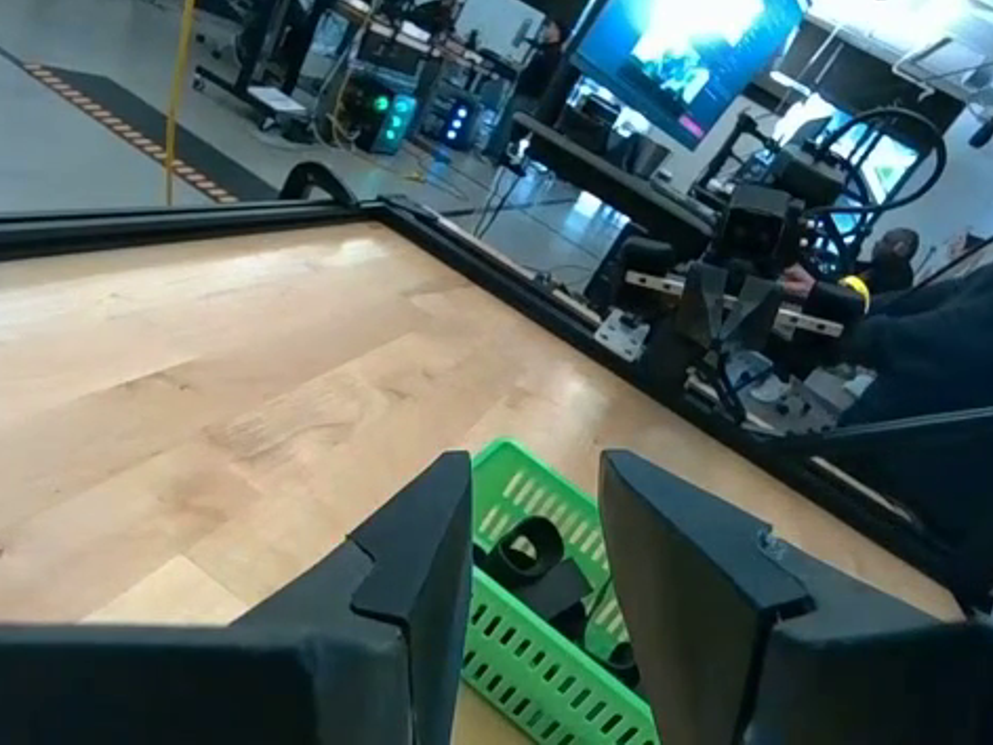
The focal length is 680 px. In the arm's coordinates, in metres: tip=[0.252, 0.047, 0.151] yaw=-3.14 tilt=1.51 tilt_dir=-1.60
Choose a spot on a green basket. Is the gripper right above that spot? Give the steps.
Green basket: pixel (533, 672)
Going straight down, the gripper lands: below the image
Error right in the image ~ 0.083 m
Error up in the image ~ 0.102 m
Image right, in the arm's axes = (cos(yaw), sin(yaw)) = (cos(-3.14), sin(-3.14)) = (-1.000, -0.002)
Image up, in the arm's axes = (-sin(yaw), cos(yaw)) = (0.002, -1.000)
Move = error right * image right + error up * image up = 0.083 * (-1.000, -0.002) + 0.102 * (0.002, -1.000) = (-0.083, -0.102) m
Goal = tip + move = (0.252, 0.047) + (-0.083, -0.102) = (0.169, -0.055) m
Distance to move = sqrt((-0.083)**2 + (-0.102)**2) = 0.132 m
Lined up (within 0.02 m)? 0.132 >= 0.02, so no
